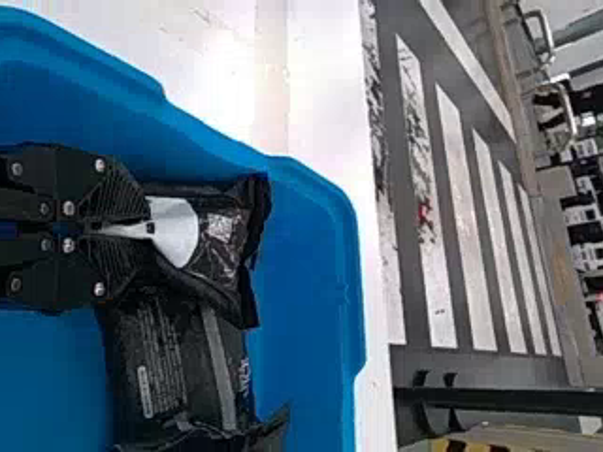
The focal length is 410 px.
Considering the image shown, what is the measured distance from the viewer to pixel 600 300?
754.9 centimetres

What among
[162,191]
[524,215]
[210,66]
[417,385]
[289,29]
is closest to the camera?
[162,191]

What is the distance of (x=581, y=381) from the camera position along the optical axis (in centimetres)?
539.3

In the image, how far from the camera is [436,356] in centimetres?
238.2

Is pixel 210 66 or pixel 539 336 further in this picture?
pixel 539 336

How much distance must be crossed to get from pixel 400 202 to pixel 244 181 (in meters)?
2.305

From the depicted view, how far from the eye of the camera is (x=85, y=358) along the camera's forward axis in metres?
0.200

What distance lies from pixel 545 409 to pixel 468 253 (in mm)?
2112

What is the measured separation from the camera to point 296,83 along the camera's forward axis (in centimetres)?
42.1

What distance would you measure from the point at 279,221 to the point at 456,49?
16.359ft

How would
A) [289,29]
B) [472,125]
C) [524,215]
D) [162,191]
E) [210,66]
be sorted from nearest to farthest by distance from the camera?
[162,191] < [210,66] < [289,29] < [472,125] < [524,215]

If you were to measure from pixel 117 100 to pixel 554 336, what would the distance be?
244.94 inches

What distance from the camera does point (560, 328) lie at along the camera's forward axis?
18.439 feet

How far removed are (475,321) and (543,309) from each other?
2.662 meters

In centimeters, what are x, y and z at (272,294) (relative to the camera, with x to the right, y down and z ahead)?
(-2.2, 5.0, 29.6)

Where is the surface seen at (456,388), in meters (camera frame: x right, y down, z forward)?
(0.510, 0.539, 1.378)

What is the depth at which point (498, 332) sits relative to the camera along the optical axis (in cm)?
341.7

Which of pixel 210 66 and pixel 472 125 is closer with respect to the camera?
pixel 210 66

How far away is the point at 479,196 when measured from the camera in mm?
3881

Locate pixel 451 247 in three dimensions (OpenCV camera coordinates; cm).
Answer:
(105.8, 15.4, 296.9)

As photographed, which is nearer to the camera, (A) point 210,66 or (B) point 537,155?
(A) point 210,66

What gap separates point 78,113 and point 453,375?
266.6 cm

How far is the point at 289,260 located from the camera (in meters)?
0.296
